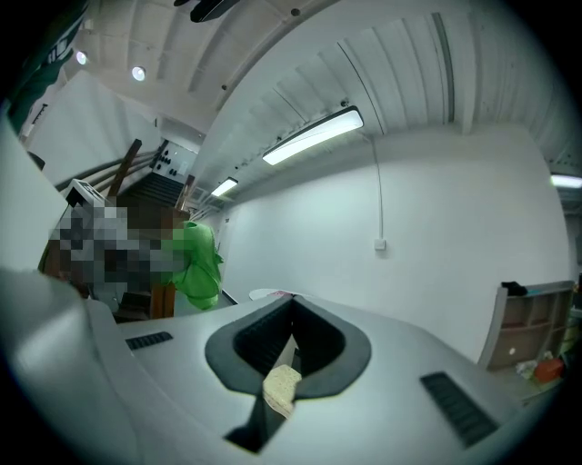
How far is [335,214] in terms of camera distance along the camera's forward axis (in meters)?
1.381

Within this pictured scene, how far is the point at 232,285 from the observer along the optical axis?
98.79 inches

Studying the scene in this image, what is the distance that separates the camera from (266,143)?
165.1cm

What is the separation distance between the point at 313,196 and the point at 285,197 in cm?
53.4

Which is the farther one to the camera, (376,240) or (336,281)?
(336,281)

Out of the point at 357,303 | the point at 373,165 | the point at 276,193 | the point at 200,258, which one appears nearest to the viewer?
the point at 200,258

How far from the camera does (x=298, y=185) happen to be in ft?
6.175

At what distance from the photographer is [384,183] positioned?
3.585 feet

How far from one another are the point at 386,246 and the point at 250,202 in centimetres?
253.7

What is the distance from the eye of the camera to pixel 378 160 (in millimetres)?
1165

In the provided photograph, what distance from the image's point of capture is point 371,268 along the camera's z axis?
1.019 meters

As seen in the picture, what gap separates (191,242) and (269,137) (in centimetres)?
185.0

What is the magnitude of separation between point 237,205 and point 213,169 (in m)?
1.052

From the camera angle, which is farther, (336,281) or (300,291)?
(300,291)

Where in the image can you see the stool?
[282, 386]

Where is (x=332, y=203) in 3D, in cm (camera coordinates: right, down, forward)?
(42.2, -28.9, 143.3)

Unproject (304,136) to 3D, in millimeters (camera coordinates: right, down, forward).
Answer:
(99, -854, 1101)

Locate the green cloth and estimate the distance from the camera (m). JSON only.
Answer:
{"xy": [198, 264], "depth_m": 0.164}

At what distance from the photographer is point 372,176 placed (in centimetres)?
118.4
